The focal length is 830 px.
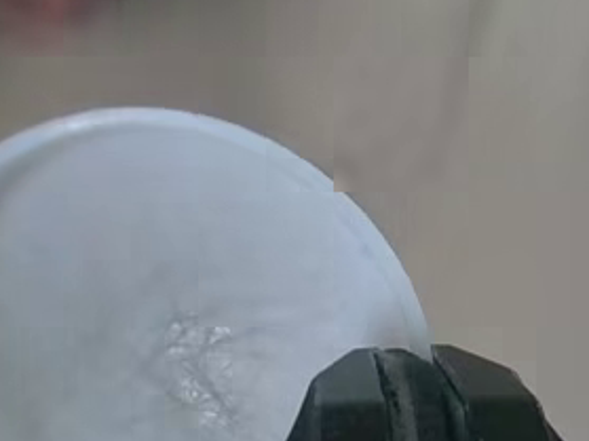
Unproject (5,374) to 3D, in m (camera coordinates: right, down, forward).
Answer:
(-0.038, 0.021, 0.111)

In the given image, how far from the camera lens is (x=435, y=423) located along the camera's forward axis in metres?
0.07

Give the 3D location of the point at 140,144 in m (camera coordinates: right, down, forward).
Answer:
(-0.020, -0.010, 0.109)

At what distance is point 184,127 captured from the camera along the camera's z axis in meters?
0.11

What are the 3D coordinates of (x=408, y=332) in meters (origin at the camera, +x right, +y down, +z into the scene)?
(0.015, 0.014, 0.105)

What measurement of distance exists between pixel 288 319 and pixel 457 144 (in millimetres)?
172

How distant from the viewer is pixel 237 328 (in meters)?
0.12

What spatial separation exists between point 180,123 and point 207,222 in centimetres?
1.4

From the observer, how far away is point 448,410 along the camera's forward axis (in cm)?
7.5

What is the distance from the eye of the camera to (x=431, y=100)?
0.27 m

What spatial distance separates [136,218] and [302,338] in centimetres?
2.8

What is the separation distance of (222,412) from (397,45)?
18.1 cm

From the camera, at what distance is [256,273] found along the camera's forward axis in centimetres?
11.4

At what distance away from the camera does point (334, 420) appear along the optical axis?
7.2 cm

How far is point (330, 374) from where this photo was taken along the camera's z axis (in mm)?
81

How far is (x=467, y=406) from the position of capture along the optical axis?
0.239 feet
